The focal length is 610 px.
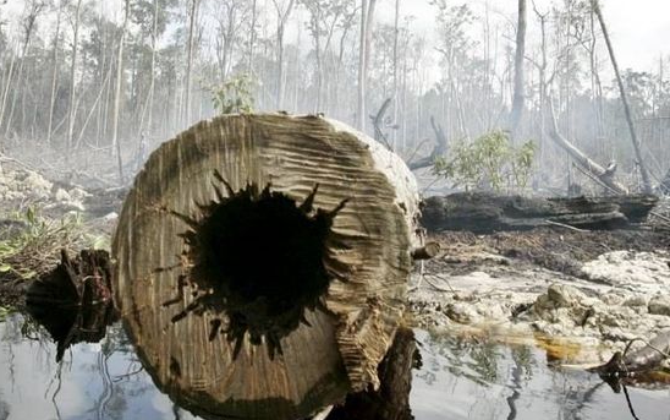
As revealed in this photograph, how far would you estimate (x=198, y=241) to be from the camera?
2165 millimetres

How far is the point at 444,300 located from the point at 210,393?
3441 millimetres

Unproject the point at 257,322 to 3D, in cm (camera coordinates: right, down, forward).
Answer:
(-27, 38, 214)

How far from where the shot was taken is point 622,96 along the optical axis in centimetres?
1829

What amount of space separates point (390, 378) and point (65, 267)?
8.90ft

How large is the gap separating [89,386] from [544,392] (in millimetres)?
2195

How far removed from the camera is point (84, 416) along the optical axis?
253 centimetres

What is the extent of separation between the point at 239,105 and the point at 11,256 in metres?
3.74

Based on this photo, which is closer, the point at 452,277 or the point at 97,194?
the point at 452,277

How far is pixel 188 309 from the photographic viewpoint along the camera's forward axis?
2.13 metres

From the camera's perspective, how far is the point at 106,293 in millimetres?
4313

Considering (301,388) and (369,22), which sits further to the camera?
(369,22)

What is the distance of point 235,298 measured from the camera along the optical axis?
86.7 inches

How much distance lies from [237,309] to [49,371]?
4.81 feet

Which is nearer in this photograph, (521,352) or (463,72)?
(521,352)

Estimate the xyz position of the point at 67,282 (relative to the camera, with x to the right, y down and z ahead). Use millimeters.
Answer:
(-1978, 530, 4403)

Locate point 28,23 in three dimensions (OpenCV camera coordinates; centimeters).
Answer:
(-1638, -990, 3033)

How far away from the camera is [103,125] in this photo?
3677cm

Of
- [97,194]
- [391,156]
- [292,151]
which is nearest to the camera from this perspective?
[292,151]

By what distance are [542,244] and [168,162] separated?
21.3 feet

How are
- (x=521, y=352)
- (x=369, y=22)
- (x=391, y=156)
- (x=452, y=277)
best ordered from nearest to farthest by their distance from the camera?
(x=391, y=156), (x=521, y=352), (x=452, y=277), (x=369, y=22)

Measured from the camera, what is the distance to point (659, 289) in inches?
230

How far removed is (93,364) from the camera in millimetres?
3209
